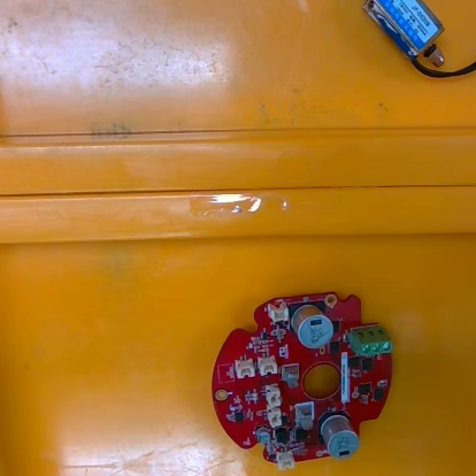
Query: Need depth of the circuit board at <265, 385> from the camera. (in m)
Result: 0.219
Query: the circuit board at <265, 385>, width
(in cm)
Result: 9.1
